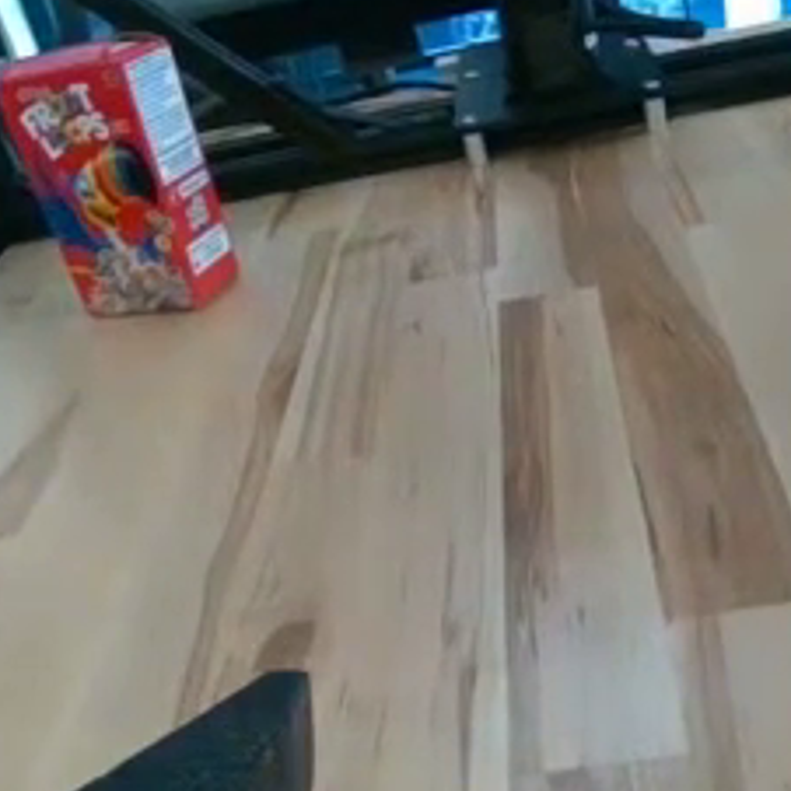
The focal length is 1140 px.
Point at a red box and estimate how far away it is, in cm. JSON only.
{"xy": [96, 117], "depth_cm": 52.6}
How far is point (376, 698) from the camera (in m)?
0.312
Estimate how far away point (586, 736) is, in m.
0.285
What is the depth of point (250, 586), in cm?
36.7
